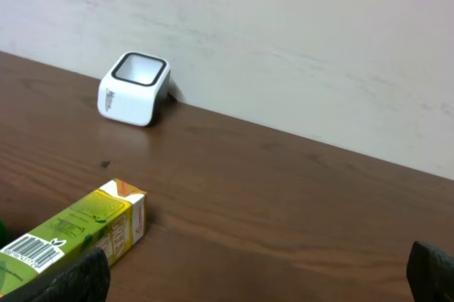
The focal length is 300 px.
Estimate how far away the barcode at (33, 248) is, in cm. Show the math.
Real span ≈ 1.9 cm
Edges: (26, 263), (39, 238)
Span in pixels = √((39 - 26)² + (263 - 238)²) = 28 px
Depth = focal length × real span / span in pixels = 300 × 1.9 / 28 = 20.4 cm
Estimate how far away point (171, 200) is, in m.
0.357
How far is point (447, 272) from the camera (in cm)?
7.7
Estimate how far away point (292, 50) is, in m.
0.549
